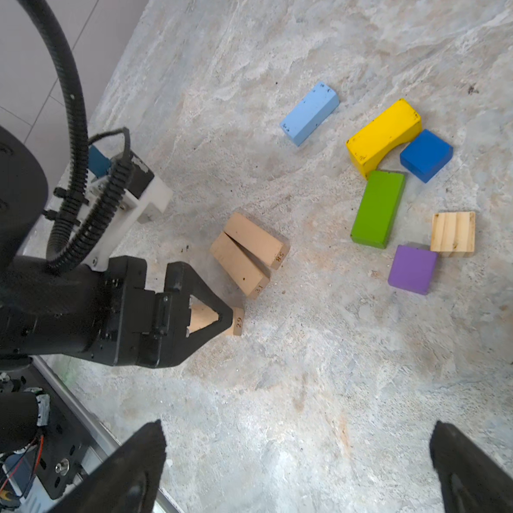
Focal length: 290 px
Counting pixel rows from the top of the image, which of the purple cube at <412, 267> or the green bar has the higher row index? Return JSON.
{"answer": "the purple cube"}
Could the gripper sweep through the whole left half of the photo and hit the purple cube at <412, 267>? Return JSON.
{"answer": "no"}
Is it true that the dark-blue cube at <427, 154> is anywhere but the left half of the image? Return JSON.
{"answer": "yes"}
